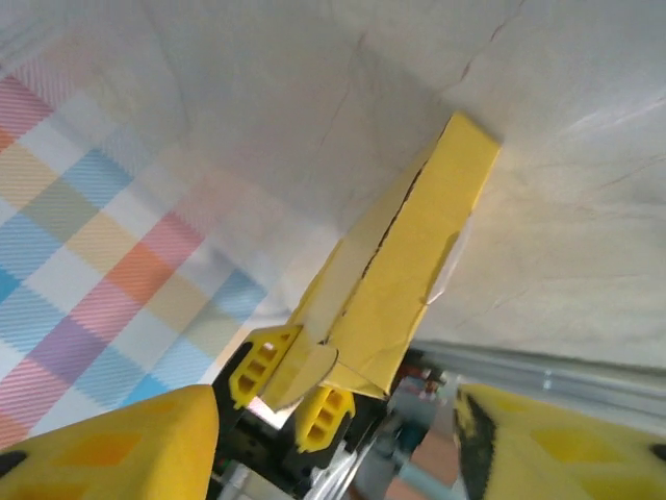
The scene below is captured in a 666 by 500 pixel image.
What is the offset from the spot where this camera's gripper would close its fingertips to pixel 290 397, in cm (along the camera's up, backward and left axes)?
(-2.7, -8.2, 1.7)

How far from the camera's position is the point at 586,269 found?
0.23 meters

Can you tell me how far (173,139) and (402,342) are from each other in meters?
0.39

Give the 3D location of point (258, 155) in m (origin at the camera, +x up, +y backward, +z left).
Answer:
(0.086, -0.367, 0.063)

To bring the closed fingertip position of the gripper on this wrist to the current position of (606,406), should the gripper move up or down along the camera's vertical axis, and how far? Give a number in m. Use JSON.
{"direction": "down", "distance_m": 0.093}

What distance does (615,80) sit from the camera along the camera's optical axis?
0.15 metres

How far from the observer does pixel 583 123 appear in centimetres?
16.8

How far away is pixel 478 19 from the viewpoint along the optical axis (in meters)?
0.16

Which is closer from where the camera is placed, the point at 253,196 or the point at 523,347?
the point at 523,347

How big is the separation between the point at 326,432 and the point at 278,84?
22.5cm

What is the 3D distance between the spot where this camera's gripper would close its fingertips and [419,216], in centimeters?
10.6

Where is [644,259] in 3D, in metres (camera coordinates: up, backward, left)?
(-0.004, -0.204, -0.159)

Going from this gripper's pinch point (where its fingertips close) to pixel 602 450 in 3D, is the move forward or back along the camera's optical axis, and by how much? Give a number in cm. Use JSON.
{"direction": "back", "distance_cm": 2.8}

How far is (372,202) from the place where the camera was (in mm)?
315

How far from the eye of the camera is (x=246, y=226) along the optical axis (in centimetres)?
55.2

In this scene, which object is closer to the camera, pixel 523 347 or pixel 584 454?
pixel 584 454

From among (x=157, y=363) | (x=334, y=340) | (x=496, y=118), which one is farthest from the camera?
(x=157, y=363)

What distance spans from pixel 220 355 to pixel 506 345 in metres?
0.61

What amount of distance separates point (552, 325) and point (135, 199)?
73.4cm

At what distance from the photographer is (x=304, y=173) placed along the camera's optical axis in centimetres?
34.2

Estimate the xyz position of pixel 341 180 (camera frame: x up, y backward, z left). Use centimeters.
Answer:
(5.4, -31.5, -1.1)

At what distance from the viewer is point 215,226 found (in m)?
0.65

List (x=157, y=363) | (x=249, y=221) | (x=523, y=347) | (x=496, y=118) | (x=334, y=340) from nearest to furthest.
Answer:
(x=334, y=340), (x=496, y=118), (x=523, y=347), (x=249, y=221), (x=157, y=363)

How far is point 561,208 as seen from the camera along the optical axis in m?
0.21

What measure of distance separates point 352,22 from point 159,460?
0.653ft

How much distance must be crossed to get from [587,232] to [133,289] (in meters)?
0.75

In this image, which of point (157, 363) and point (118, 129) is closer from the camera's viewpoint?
point (118, 129)
